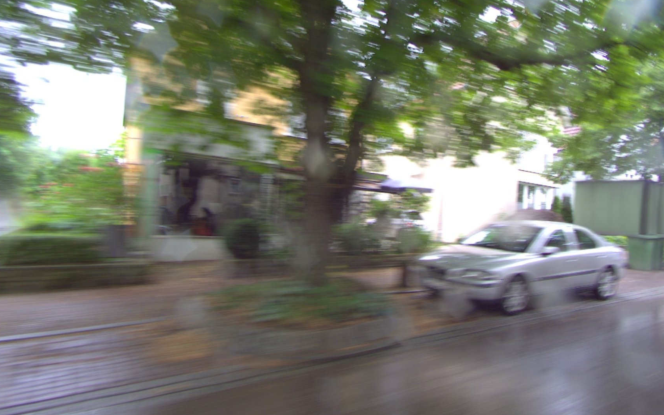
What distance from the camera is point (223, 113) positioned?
731cm

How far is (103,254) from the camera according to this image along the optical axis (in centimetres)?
715

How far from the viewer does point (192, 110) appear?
26.6 feet

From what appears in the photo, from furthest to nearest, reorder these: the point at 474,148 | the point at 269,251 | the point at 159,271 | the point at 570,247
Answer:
1. the point at 474,148
2. the point at 269,251
3. the point at 159,271
4. the point at 570,247

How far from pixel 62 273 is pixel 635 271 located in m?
13.3

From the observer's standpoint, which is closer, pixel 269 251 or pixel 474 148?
pixel 269 251

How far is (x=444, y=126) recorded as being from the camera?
9.21 m

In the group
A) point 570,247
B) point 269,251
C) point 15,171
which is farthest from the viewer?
point 15,171

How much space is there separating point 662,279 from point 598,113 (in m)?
4.34

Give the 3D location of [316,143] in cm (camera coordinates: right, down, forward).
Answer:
(-22, -88, 555)

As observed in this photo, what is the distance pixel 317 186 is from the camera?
548 centimetres

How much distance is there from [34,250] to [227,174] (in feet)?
29.7

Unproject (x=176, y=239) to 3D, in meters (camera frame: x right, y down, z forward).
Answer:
(-3.95, 0.78, 9.73)

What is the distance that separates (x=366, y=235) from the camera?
32.6ft

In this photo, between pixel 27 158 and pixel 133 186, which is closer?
pixel 133 186

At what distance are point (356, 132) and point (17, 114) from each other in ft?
15.2

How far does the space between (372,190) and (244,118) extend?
556cm

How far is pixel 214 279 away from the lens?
769cm

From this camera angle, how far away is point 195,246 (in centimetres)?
998

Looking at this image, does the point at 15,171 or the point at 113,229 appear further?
the point at 15,171

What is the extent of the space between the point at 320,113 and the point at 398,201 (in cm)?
618

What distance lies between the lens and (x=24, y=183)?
31.9m

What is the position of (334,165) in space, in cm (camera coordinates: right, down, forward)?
(3, -60, 570)
